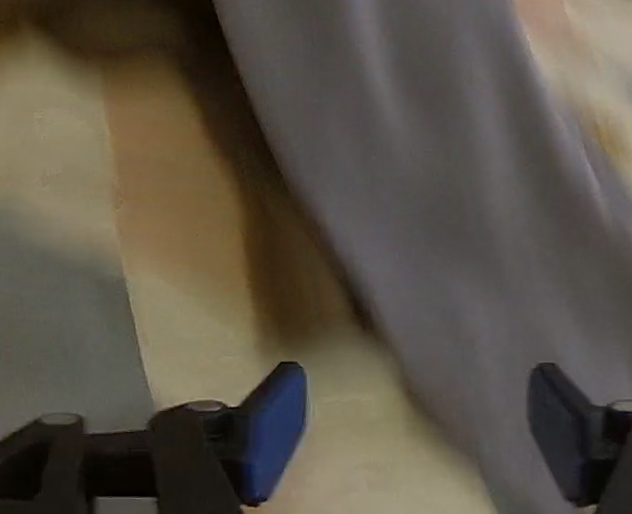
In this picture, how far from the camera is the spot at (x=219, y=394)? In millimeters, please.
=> I'd estimate 241 millimeters.
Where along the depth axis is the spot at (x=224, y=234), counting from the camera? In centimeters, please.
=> I'd estimate 24.9 centimeters.
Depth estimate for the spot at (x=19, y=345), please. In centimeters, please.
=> The camera is 20.9 centimeters from the spot at (x=19, y=345).
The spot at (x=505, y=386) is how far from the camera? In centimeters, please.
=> I'd estimate 28.6 centimeters.
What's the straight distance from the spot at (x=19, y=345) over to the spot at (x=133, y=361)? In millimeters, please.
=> Best guess: 42 millimeters.
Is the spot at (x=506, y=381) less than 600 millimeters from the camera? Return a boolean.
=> True
